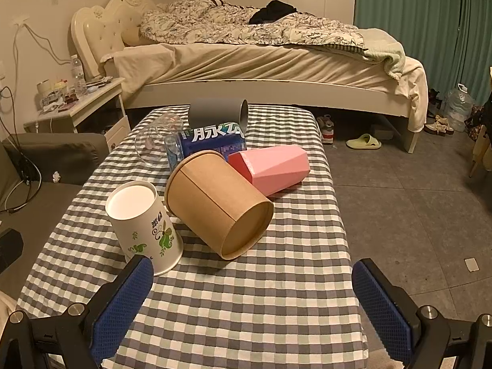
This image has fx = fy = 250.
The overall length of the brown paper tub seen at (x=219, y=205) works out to 11.7 cm.
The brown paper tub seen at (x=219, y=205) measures 7.2 cm across.
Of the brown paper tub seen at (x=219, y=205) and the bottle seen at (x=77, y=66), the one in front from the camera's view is the brown paper tub.
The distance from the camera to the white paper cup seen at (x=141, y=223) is 20.0 cm.
